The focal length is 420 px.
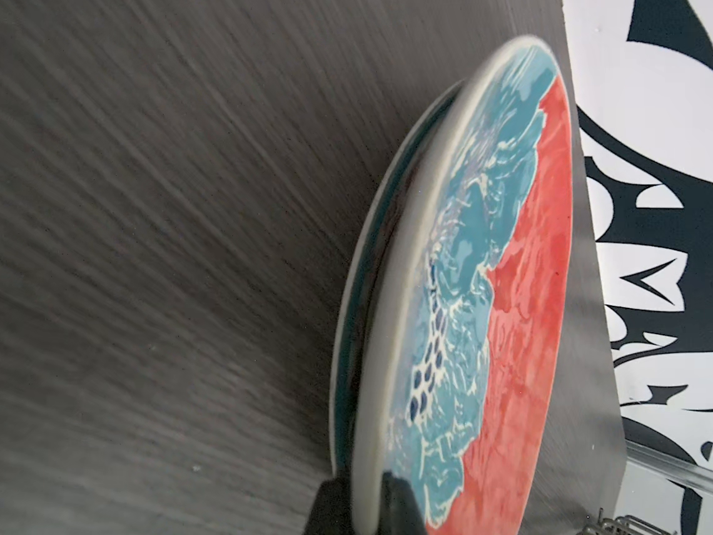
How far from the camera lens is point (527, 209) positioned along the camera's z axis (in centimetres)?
19.4

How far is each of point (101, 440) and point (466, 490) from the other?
0.497 feet

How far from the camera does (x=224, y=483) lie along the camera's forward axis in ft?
0.40

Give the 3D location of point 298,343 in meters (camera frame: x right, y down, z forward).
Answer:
(-0.019, 0.023, 0.135)

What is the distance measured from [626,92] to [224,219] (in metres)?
0.33

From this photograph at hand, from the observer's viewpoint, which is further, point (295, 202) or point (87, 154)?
point (295, 202)

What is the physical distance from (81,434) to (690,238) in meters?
0.48

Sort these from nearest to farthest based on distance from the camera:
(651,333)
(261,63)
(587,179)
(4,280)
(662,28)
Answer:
1. (4,280)
2. (261,63)
3. (662,28)
4. (587,179)
5. (651,333)

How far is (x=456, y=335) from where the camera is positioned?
177mm

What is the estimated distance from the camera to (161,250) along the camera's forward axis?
9.9cm

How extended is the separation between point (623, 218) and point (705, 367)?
0.30 metres

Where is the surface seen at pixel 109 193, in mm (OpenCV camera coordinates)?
(-52, -15, 89)

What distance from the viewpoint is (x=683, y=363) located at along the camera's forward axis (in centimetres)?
56.8

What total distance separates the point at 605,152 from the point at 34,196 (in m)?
0.40

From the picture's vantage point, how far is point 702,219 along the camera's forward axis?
37.3 cm

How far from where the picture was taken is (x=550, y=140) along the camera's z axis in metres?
0.18

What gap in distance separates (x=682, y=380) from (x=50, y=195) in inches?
29.96

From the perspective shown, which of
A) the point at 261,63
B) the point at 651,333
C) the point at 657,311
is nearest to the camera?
the point at 261,63

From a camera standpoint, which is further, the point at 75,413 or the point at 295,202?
the point at 295,202

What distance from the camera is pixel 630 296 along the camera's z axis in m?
0.50

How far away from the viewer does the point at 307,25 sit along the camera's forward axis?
119mm

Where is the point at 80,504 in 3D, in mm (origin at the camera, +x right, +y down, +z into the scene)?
(-62, 50, 94)

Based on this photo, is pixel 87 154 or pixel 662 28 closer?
pixel 87 154
